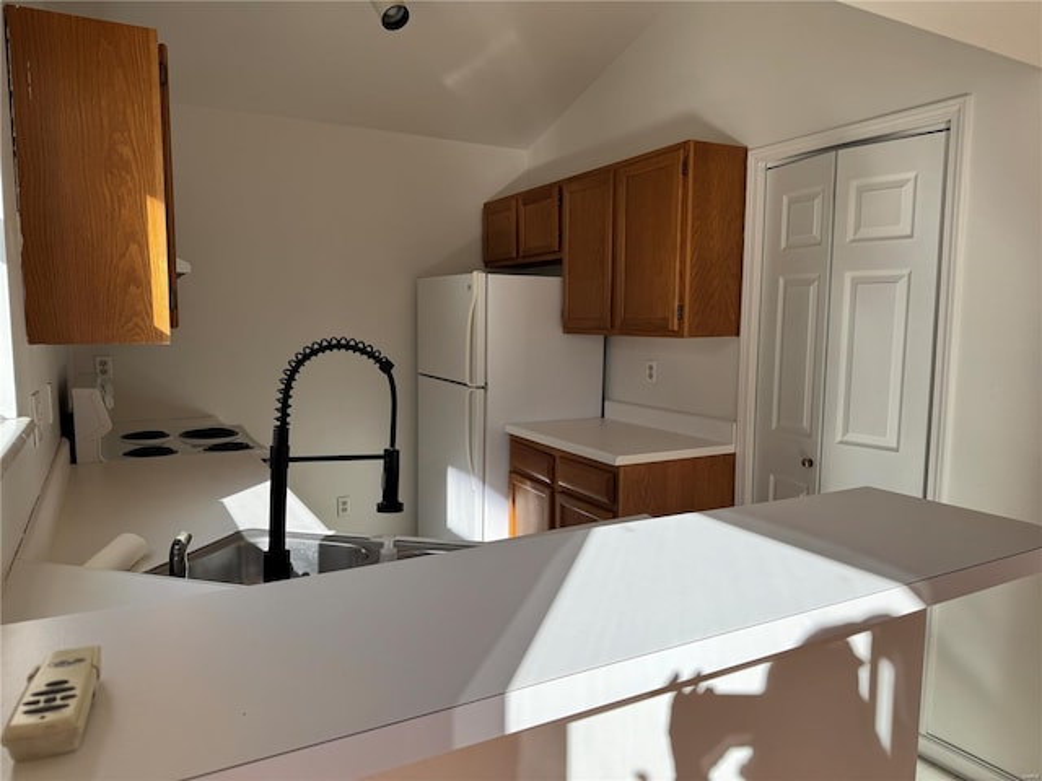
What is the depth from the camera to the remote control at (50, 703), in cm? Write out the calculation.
Edge pixels: (74, 648), (34, 759)
True size across the line of sight ≈ 8.7 cm
Size in the image = √((74 − 34)² + (759 − 648)²) = 118 px
Focal length ≈ 680 px
Depth = focal length × true size ÷ size in the image = 680 × 8.7 ÷ 118 = 50.1 cm
